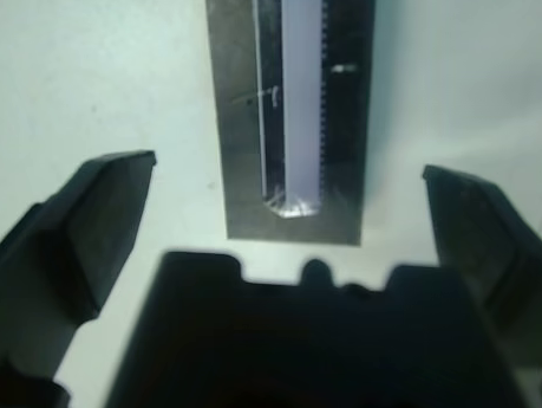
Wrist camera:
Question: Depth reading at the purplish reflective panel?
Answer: About 11.3 centimetres.

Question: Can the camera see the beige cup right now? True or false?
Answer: False.

